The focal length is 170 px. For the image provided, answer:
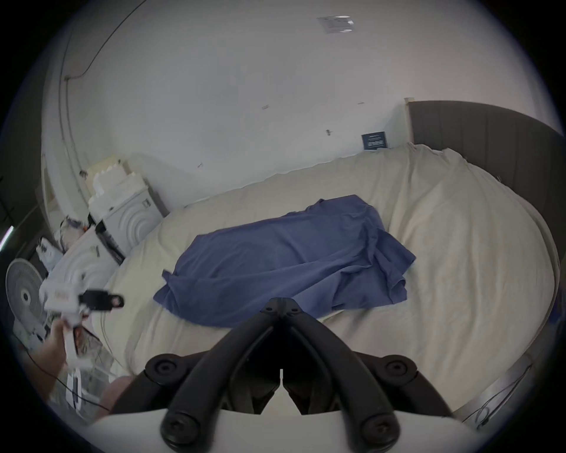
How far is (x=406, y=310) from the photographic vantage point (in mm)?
193

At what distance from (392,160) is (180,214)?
1334 millimetres

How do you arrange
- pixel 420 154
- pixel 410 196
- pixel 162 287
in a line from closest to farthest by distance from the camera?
pixel 410 196 < pixel 162 287 < pixel 420 154

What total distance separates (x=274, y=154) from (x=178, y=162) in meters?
0.82

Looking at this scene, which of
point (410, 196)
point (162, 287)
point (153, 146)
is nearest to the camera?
point (410, 196)

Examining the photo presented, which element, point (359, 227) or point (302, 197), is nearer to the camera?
point (359, 227)

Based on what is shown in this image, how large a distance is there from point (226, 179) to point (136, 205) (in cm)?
83.6

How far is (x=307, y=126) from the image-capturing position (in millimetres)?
955

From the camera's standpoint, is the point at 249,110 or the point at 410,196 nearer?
the point at 410,196

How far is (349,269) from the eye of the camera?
0.28 meters

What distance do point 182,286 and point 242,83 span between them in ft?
3.89

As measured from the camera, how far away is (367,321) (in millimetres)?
209

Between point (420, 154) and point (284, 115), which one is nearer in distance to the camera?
point (420, 154)

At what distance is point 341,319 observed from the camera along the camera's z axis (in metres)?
0.23

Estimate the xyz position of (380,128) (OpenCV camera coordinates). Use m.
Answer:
(0.658, -0.668, 0.886)

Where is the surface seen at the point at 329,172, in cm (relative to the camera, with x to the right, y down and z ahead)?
(22.4, -26.1, 75.9)

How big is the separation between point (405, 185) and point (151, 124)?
1772 mm

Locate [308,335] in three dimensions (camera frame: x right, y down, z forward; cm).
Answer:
(1.2, 4.9, 6.5)

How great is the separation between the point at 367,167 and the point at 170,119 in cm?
142.7

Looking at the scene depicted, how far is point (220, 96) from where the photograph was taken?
869mm

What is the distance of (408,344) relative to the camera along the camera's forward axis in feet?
0.50

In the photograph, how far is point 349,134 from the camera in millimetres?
951

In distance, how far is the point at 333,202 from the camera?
0.48 m
